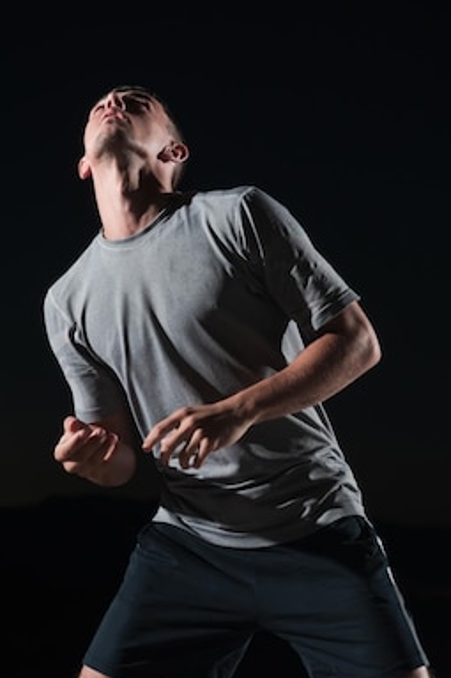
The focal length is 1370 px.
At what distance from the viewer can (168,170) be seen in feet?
12.9

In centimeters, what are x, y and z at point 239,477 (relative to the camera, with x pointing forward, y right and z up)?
(361, 4, -36)

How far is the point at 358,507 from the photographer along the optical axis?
365cm

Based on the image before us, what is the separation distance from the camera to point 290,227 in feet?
11.6

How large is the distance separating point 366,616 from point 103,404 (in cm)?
105

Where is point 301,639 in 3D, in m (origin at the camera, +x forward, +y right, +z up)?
(3.50, 0.19, -0.77)

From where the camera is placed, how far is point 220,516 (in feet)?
11.9

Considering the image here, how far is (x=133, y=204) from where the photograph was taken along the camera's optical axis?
3796 mm

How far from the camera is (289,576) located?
3.50 metres

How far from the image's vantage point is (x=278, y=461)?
361 centimetres

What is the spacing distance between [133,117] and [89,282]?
471 mm

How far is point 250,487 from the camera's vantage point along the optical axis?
361cm

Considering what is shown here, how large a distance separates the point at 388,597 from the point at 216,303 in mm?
875

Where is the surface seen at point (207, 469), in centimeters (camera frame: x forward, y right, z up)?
(365, -5, -35)

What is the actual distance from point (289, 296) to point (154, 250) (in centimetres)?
40

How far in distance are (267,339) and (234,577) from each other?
64cm

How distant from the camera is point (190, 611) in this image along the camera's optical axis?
11.6 feet

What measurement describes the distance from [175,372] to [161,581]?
55cm
